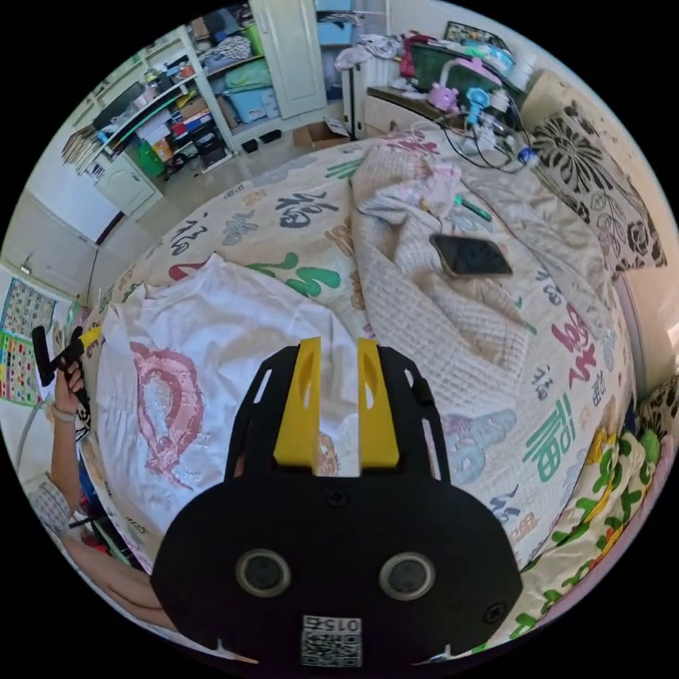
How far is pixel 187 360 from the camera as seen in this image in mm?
250

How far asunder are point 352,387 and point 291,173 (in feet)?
1.428

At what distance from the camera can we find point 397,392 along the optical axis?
7.9 centimetres

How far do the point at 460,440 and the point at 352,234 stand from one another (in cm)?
31.5

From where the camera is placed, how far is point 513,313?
0.223 m

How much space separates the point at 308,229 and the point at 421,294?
209mm

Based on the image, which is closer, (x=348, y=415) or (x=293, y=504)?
(x=293, y=504)

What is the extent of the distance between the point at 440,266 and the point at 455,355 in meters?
0.129

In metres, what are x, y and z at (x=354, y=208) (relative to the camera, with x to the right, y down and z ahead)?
(0.022, -0.213, 0.271)

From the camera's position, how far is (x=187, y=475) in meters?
0.211

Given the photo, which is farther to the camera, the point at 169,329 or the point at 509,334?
the point at 169,329

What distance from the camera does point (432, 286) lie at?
0.218 meters

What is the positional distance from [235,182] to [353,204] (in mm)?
1182

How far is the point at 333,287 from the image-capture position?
0.872 feet

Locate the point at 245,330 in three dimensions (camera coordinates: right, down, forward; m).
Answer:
(-0.130, -0.018, 0.254)

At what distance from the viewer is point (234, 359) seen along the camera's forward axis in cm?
24.8

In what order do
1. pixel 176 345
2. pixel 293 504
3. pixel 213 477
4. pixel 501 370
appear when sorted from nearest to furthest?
pixel 293 504 < pixel 501 370 < pixel 213 477 < pixel 176 345

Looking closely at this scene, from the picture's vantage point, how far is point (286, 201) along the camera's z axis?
0.302 metres

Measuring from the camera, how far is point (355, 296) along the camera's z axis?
0.861 feet

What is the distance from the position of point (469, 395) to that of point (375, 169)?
0.400 m

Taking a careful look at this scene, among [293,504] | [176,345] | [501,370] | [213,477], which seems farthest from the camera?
[176,345]

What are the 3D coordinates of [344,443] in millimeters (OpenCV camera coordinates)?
(4, 120, 224)
